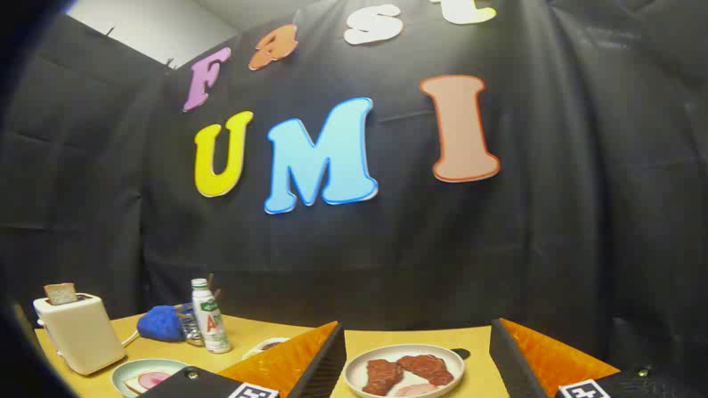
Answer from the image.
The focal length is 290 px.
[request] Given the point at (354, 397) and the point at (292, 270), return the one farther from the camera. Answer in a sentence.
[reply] The point at (292, 270), it's more distant.
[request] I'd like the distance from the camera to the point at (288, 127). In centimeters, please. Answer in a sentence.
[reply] Its depth is about 81.5 cm.
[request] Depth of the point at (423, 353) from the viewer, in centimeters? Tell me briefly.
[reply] Around 45.5 cm.
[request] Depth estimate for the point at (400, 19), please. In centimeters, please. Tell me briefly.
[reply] Estimated at 75.4 cm.
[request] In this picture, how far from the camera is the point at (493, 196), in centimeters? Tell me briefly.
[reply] Estimated at 58.7 cm.
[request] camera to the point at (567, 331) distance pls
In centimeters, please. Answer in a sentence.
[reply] The point at (567, 331) sits about 42.1 cm away.
